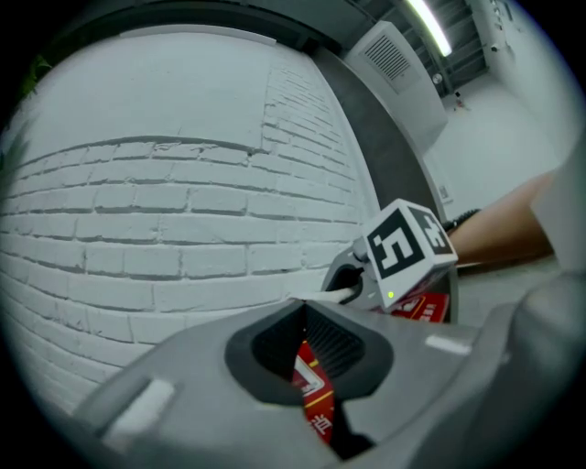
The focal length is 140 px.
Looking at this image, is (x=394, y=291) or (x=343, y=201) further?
(x=343, y=201)

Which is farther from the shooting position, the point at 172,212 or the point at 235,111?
the point at 235,111

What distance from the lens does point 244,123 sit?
1.080ft

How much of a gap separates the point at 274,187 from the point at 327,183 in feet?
0.624

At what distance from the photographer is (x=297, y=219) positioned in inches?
13.56

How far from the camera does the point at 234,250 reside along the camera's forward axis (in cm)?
25.8

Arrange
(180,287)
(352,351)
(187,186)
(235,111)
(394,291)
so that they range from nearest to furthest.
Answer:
(352,351)
(394,291)
(180,287)
(187,186)
(235,111)

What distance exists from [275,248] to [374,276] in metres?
0.208

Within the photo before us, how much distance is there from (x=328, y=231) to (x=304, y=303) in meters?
0.298

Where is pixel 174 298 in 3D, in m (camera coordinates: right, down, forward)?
(-0.219, 0.118, 0.184)

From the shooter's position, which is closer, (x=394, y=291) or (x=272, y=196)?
(x=394, y=291)

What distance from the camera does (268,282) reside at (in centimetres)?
27.5

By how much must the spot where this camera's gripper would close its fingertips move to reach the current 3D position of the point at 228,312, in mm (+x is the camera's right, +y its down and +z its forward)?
(-138, 99, 113)

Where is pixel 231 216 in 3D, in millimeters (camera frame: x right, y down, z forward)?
(-137, -32, 269)

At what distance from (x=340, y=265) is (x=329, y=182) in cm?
31.8

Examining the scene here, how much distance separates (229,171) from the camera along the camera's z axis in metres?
0.286

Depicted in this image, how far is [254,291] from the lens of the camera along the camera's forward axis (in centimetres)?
25.7

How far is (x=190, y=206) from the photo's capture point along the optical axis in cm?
23.3

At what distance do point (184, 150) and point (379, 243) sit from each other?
1.366ft

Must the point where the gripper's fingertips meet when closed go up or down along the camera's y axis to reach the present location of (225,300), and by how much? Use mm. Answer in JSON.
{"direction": "down", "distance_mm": 76}

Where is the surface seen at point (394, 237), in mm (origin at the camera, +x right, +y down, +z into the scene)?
(89, 5, 112)

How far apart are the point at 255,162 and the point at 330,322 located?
36.7cm

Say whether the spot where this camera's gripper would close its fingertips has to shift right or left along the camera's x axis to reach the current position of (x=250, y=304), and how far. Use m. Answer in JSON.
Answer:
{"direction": "left", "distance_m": 0.100}

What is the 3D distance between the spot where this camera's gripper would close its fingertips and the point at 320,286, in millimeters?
243

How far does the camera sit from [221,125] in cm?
29.4

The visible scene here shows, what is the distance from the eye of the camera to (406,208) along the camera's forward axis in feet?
0.348

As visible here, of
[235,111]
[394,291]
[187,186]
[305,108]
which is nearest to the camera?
[394,291]
